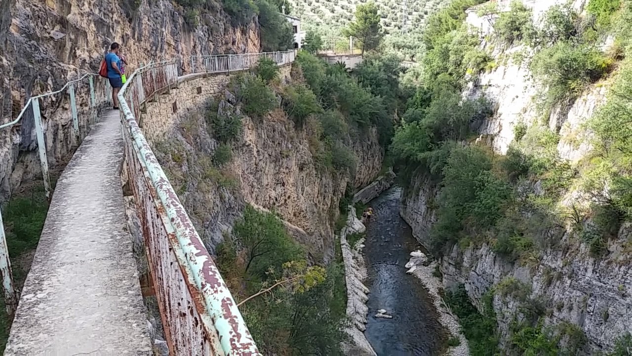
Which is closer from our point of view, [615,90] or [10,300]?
[10,300]

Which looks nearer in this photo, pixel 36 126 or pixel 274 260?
pixel 36 126

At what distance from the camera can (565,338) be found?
17.2 meters

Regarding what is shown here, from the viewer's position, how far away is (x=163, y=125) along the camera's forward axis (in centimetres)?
1467

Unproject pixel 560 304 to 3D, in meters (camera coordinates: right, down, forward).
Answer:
(9.65, 4.97, 18.45)

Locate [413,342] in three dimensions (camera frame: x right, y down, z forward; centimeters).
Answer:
(464, 787, 2238)

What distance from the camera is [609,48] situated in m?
23.4

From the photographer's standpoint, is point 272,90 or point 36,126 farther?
point 272,90

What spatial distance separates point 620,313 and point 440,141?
881 inches

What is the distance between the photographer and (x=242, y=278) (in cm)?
1579

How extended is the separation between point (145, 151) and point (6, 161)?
497 cm

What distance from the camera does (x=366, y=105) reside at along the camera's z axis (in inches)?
1759

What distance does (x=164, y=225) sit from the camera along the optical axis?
291cm

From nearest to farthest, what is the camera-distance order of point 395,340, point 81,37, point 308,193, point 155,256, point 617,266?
1. point 155,256
2. point 81,37
3. point 617,266
4. point 395,340
5. point 308,193

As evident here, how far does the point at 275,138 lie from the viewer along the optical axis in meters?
24.7

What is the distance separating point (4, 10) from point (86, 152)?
9.31ft

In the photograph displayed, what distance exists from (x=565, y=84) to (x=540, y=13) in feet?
28.6

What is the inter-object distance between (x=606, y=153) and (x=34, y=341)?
853 inches

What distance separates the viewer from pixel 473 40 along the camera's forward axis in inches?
1495

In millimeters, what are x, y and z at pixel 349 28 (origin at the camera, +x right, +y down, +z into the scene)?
(4250, -18985, 59688)

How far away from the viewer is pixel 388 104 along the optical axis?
51.4m

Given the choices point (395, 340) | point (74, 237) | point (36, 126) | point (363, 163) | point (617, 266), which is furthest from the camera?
point (363, 163)

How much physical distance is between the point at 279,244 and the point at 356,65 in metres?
39.7
